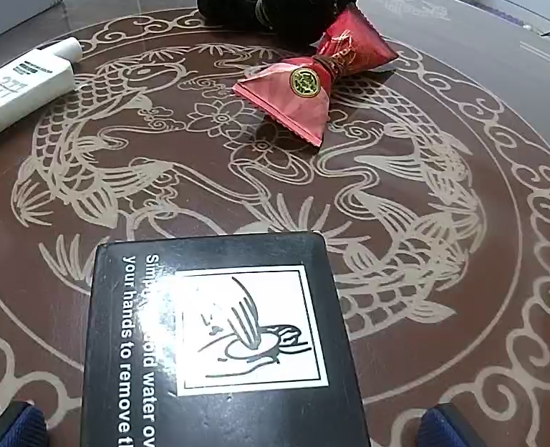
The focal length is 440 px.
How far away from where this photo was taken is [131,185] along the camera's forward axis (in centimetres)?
17.8

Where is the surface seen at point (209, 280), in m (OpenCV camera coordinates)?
(-0.016, 0.014, 0.110)

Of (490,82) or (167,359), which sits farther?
(490,82)

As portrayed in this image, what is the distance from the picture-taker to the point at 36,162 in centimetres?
18.5

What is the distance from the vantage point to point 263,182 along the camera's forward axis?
0.185 meters

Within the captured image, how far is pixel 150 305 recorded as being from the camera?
0.104m

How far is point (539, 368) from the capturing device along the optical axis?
0.446ft

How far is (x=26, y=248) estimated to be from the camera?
152mm

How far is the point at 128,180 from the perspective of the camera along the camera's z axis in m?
0.180

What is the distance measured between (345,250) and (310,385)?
0.247 ft

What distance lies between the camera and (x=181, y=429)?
0.282ft

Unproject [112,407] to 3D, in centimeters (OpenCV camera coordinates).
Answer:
(-3.5, 4.0, 8.6)

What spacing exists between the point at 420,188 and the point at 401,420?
106 mm

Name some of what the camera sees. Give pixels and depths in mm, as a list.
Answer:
- red pouch (312, 83): 195 mm

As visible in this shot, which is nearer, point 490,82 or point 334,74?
point 334,74

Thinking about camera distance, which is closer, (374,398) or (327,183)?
(374,398)

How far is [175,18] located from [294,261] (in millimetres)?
264

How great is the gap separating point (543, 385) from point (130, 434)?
138 mm
